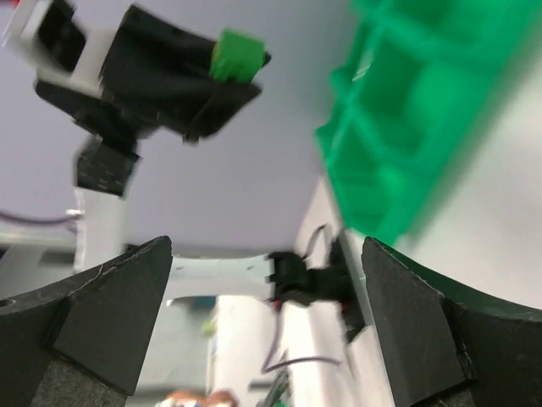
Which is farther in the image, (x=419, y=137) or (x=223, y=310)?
(x=223, y=310)

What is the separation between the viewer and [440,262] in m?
0.39

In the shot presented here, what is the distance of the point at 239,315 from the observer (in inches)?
107.18

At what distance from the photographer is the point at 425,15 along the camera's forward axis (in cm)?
41.9

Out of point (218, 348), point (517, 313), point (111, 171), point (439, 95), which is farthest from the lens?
point (218, 348)

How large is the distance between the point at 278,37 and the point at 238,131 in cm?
21.2

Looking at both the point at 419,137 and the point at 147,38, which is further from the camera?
the point at 419,137

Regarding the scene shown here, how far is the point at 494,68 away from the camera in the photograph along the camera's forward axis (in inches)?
11.87

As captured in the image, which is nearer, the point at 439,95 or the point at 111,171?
the point at 111,171

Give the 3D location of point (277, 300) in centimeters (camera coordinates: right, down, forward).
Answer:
(-0.1, 17.7, 59.6)

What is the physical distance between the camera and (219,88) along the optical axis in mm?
265

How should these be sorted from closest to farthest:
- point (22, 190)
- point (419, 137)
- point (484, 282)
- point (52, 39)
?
point (52, 39)
point (484, 282)
point (419, 137)
point (22, 190)

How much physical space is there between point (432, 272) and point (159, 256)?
100 millimetres

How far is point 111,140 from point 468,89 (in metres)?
0.37

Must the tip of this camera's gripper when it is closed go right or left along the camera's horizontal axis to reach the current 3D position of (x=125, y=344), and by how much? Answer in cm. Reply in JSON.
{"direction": "left", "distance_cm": 4.3}

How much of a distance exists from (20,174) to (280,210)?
602 millimetres

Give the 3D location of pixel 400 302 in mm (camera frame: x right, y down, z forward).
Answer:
(38, 31, 102)

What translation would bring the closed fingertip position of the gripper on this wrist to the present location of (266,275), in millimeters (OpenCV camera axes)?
(-14, 107, 423)

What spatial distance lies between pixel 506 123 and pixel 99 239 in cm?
50.0

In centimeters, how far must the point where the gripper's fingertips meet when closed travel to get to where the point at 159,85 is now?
17.5

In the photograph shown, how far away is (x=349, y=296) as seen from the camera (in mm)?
593

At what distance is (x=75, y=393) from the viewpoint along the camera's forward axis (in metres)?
0.08

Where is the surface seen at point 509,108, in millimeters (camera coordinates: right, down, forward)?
(219, -89, 311)

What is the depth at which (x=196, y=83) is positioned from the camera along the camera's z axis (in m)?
0.26

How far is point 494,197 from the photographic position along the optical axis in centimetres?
31.9

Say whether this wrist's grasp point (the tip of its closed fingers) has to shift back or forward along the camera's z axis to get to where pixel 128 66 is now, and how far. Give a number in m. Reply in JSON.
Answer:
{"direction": "forward", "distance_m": 0.102}

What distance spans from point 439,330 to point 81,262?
0.51m
